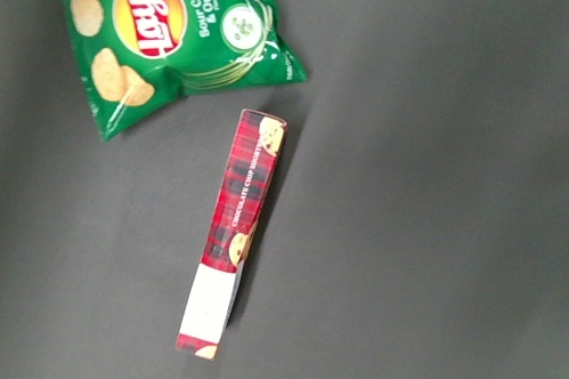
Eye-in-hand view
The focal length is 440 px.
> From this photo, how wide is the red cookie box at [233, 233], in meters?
0.040 meters.
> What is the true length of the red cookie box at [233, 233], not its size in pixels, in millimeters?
236 millimeters.
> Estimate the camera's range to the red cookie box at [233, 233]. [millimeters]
401 millimeters.
